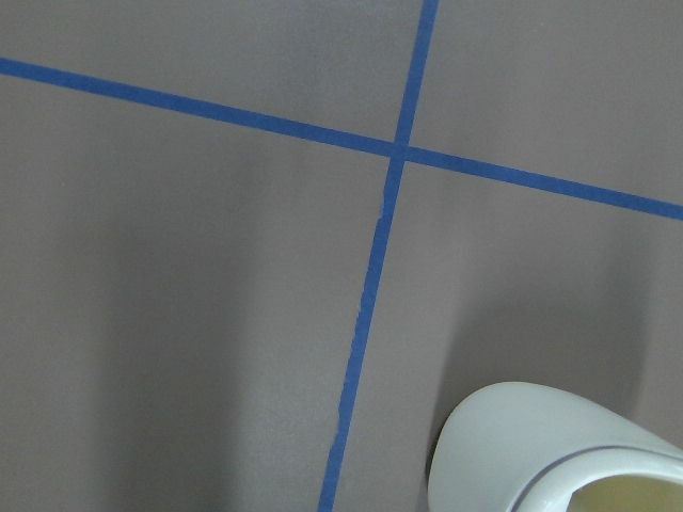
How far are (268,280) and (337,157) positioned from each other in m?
0.094

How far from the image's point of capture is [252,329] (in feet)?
1.079

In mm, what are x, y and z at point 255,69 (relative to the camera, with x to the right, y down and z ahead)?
(-57, -120, 320)

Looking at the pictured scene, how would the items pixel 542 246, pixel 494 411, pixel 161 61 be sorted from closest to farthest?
pixel 494 411, pixel 161 61, pixel 542 246

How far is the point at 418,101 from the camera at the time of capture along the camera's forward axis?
32.9 cm

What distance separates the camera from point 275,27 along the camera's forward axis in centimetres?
32.0

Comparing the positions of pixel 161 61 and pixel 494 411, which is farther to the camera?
pixel 161 61

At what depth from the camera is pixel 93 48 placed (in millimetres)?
313

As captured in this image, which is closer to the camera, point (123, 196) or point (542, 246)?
point (123, 196)

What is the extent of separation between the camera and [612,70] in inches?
13.26

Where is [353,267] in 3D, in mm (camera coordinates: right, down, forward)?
(7, 9, 331)

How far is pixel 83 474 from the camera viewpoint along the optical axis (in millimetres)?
326

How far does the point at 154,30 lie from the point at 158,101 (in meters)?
0.045

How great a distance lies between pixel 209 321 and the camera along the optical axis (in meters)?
0.327

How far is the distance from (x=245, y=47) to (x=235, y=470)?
0.921 feet

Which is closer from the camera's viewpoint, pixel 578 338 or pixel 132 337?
pixel 132 337

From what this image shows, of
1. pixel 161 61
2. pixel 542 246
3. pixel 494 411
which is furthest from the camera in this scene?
pixel 542 246

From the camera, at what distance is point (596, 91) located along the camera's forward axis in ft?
1.105

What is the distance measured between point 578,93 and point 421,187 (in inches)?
4.97

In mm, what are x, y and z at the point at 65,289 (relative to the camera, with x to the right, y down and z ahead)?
(-179, 23, 319)

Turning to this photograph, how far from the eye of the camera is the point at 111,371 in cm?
32.4

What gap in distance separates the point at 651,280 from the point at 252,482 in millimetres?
311

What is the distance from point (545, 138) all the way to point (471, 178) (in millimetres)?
59
